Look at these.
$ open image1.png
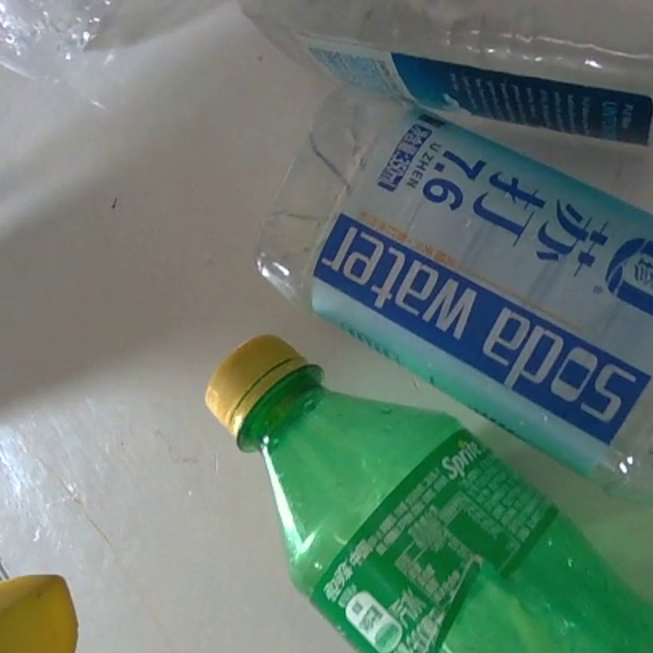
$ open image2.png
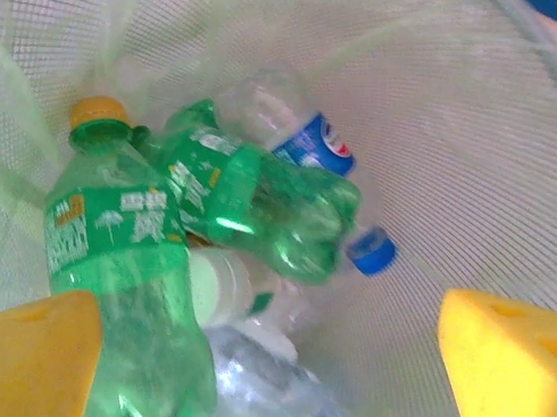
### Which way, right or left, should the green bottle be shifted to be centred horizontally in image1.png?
left

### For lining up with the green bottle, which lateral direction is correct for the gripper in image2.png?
left

